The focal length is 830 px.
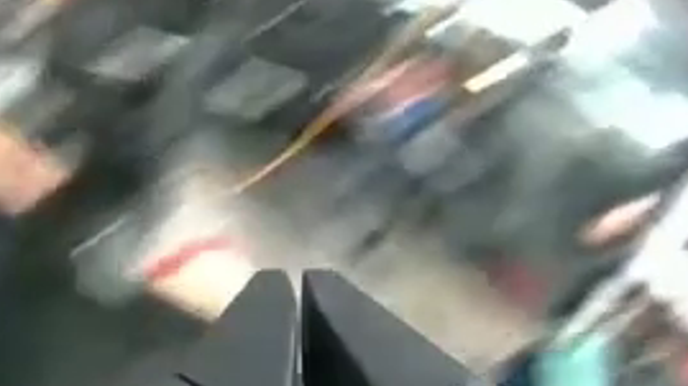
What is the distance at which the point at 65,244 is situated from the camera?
632 millimetres

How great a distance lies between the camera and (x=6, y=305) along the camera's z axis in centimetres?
51.0

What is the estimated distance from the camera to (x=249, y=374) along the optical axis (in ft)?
0.24

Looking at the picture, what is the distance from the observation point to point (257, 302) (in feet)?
0.30

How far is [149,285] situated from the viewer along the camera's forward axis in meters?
0.67
